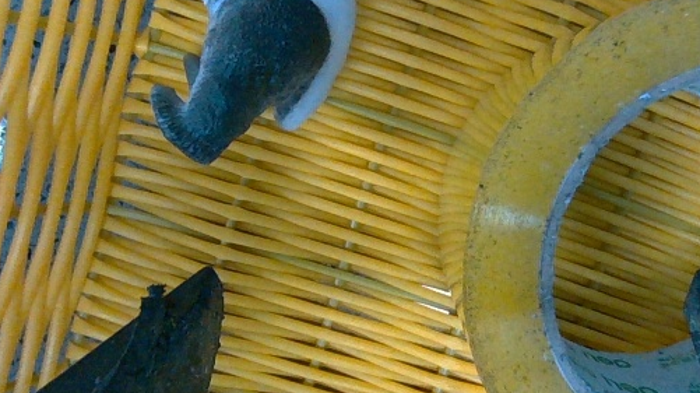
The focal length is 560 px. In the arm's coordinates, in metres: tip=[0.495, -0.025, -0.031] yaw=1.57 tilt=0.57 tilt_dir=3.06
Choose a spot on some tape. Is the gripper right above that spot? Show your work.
Tape: pixel (505, 266)
Where the gripper would land: (454, 288)
Gap right in the picture ≈ 0.009 m
Gap up in the picture ≈ 0.005 m
Picture right, in the arm's axes = (cos(yaw), sin(yaw)) = (cos(1.57), sin(1.57)) = (0.001, 1.000)
Picture up, in the arm's axes = (-sin(yaw), cos(yaw)) = (-1.000, 0.001)
Move = gap right * picture right + gap up * picture up = 0.009 * (0.001, 1.000) + 0.005 * (-1.000, 0.001) = (-0.005, 0.009) m
Goal = tip + move = (0.495, -0.025) + (-0.005, 0.009) = (0.490, -0.016) m
Length of the move = sqrt((-0.005)^2 + 0.009^2) = 0.010 m
Lined up (within 0.02 m)? 0.010 < 0.02, so yes
